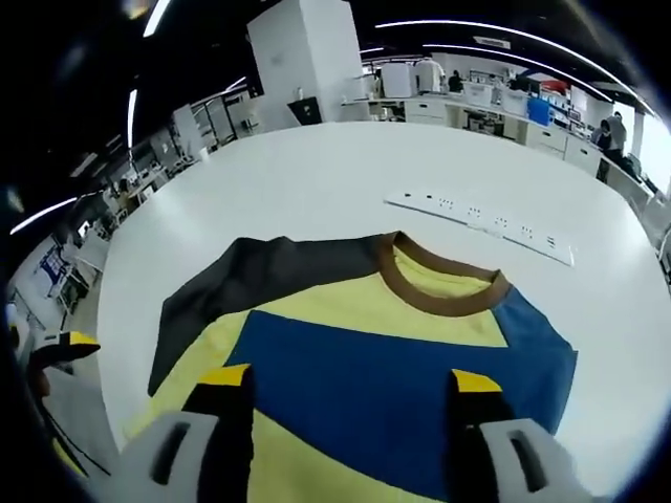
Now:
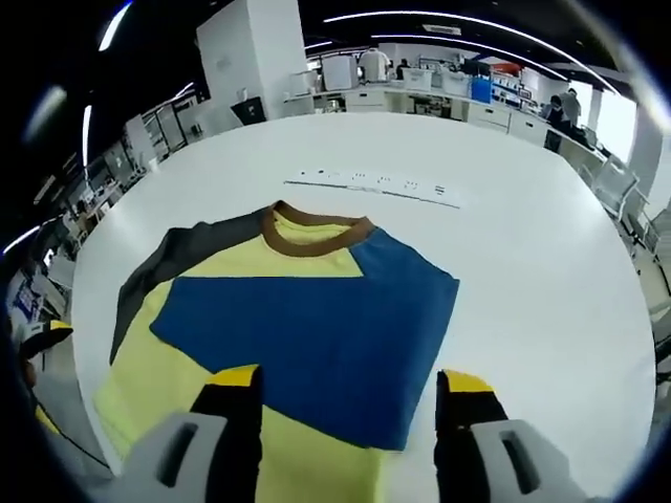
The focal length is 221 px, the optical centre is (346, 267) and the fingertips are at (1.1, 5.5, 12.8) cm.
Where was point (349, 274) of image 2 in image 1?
[493, 343]
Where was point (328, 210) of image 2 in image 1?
[453, 252]
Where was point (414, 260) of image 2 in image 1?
[546, 328]
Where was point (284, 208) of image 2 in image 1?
[406, 242]
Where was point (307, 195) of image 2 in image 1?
[421, 226]
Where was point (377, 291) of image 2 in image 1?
[521, 366]
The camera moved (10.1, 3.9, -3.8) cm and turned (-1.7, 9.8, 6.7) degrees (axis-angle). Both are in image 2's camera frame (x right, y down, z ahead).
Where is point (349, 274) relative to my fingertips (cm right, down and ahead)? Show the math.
Match in image 1: (493, 343)
Lens distortion: too large to triangulate
Depth ≈ 20.7 cm
Right of the camera = (x - centre x) * depth / focal length = (349 - 346) * 20.7 / 221 = 0.3 cm
Down from the camera = (y - centre y) * depth / focal length = (274 - 267) * 20.7 / 221 = 0.7 cm
Offset = (right, down, depth) - fingertips = (0.3, 0.7, 20.7) - (1.1, 5.5, 12.8) = (-0.8, -4.8, 7.9) cm
Would the fingertips close on that exact spot? no
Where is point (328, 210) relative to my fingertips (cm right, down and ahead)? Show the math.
Match in image 1: (453, 252)
Lens distortion: too large to triangulate
Depth ≈ 28.4 cm
Right of the camera ≈ -2.3 cm
Down from the camera ≈ -7.6 cm
Offset = (right, down, depth) - fingertips = (-2.3, -7.6, 28.4) - (1.1, 5.5, 12.8) = (-3.4, -13.1, 15.6) cm
Would the fingertips close on that exact spot? no
